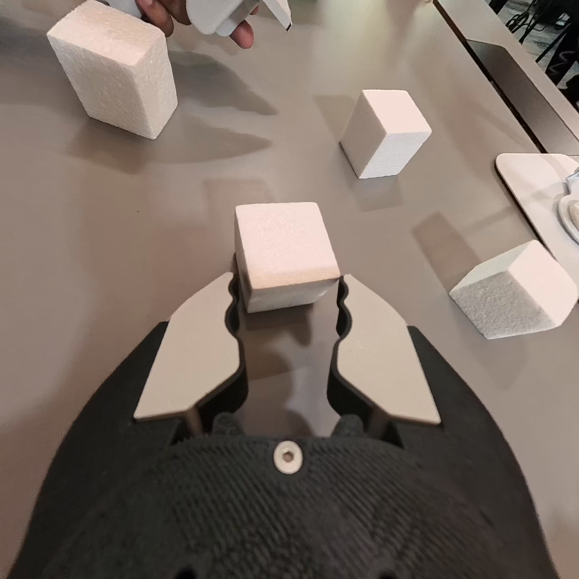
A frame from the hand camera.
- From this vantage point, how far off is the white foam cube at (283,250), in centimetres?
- Approximately 12.8 centimetres
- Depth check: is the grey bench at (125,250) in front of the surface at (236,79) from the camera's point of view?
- Yes
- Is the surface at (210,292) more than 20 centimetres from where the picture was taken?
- No
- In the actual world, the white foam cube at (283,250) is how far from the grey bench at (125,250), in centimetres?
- Approximately 10.7 centimetres
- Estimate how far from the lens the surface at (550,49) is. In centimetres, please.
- Approximately 184.9 centimetres
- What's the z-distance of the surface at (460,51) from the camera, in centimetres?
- Approximately 38.7 centimetres
